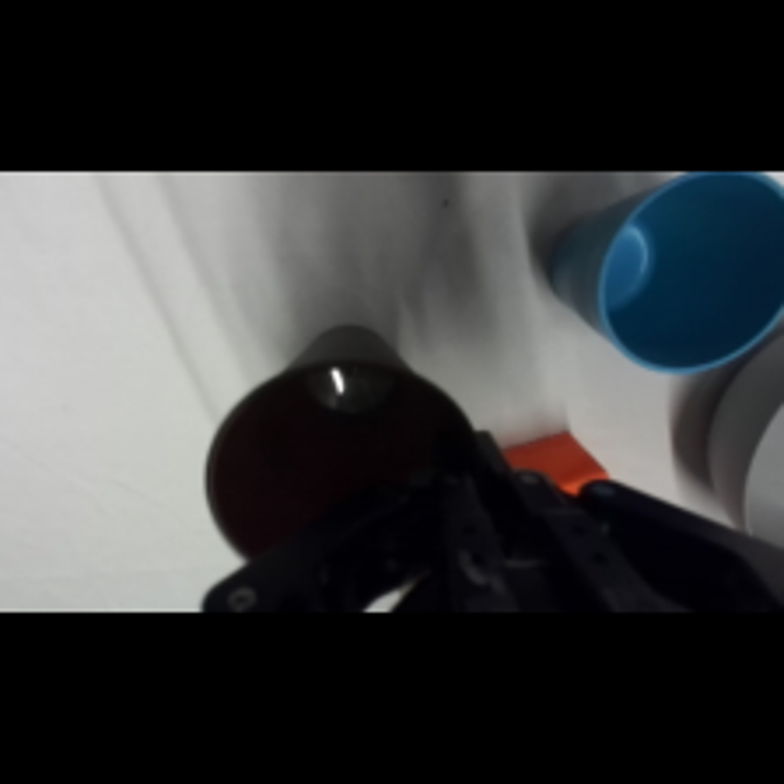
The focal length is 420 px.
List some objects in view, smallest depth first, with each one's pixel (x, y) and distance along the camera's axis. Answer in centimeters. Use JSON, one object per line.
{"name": "blue cup", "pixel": [687, 274], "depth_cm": 21.6}
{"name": "white bowl", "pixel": [747, 432], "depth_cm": 22.4}
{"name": "orange block", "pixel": [561, 460], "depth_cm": 24.9}

